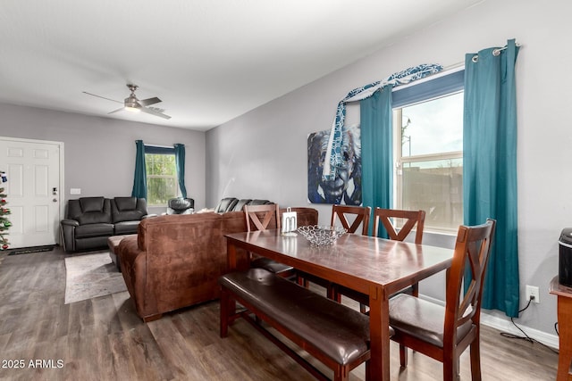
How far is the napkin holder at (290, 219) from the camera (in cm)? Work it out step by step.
Endpoints: (288, 207), (288, 233)
True size ≈ 22.3 cm
Apparent size = 233 - 207 = 26 px
Focal length ≈ 270 px
Distance = focal length · true size / apparent size = 270 · 22.3 / 26 = 231.6 cm
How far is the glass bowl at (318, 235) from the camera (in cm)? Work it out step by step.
Endpoints: (296, 229), (345, 233)
True size ≈ 33.8 cm
Apparent size = √((345 - 296)² + (233 - 229)²) = 49 px
Distance = focal length · true size / apparent size = 270 · 33.8 / 49 = 186.2 cm
